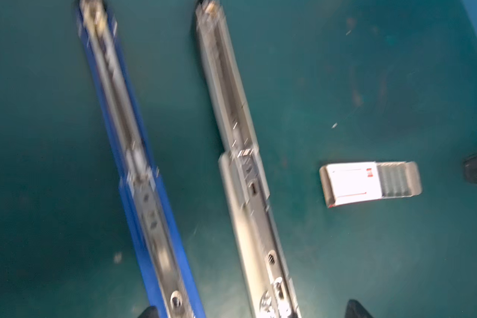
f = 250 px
To slide the white stapler at (x=238, y=154) away from the blue stapler at (x=137, y=162), which way should I push it, right or left, from the camera's view? Right.
If a spotlight sweeping sideways lit the blue stapler at (x=137, y=162) first and then the white stapler at (x=238, y=154), which way was it moving, left or right? Right.
